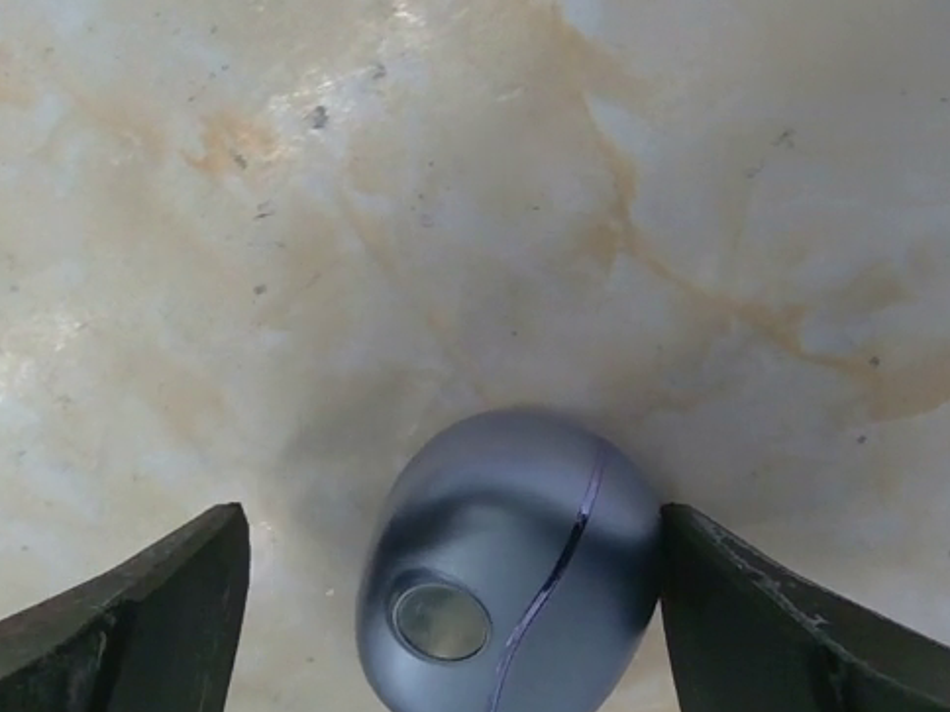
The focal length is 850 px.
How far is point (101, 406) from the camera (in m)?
0.160
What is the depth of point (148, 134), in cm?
13.5
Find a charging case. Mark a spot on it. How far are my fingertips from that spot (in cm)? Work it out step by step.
Where the fingertips would meet: pixel (452, 527), depth ≈ 14.9 cm
Charging case: pixel (507, 601), depth ≈ 12.8 cm
Forward = object depth - fingertip depth = 12.8 - 14.9 = -2.1 cm
Right of the fingertips ≈ 0.9 cm
Down from the fingertips ≈ 0.8 cm
Total distance = √(forward² + right² + down²) = √((-2.1)² + 0.9² + 0.8²) = 2.4 cm
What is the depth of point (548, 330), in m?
0.139
